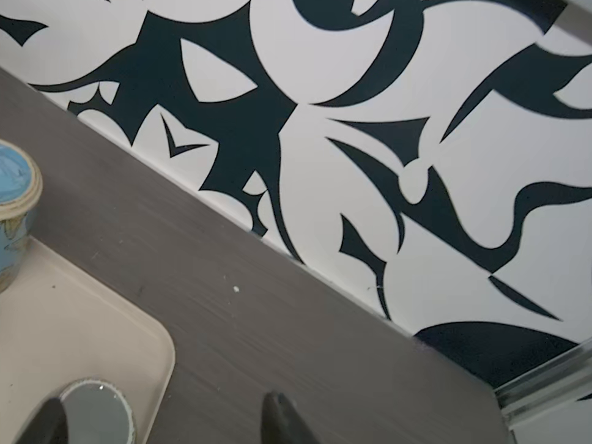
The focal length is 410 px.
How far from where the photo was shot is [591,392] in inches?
27.25

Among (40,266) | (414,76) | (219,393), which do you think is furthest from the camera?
(414,76)

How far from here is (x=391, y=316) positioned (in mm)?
711

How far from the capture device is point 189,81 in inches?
21.32

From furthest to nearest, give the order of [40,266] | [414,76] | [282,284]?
[282,284], [414,76], [40,266]

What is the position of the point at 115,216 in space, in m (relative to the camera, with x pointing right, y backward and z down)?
(-0.220, -0.472, -0.004)

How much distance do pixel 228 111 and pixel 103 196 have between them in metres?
0.205

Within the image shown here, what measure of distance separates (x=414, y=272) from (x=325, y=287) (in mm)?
128

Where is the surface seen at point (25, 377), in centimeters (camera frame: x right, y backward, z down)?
(-22.1, -30.7, 12.3)

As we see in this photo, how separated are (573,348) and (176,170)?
58.2 cm

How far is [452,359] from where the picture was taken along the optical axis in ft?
2.432

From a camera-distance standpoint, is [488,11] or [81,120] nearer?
[488,11]

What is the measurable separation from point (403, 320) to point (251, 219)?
268 millimetres

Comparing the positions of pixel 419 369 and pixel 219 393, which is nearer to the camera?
pixel 219 393

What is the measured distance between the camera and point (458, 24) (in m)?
0.497

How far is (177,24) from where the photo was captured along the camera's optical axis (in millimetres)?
504

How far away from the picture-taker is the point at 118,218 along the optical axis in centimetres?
47.3

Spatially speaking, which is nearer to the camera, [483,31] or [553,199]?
[483,31]

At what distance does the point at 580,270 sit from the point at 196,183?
1.625ft

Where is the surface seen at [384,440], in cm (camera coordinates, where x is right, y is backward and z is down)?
(8.5, -52.3, 21.9)

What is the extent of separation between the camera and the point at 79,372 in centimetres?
33.8

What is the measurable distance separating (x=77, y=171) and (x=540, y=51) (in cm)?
53.3

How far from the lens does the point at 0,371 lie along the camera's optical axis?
29.7cm
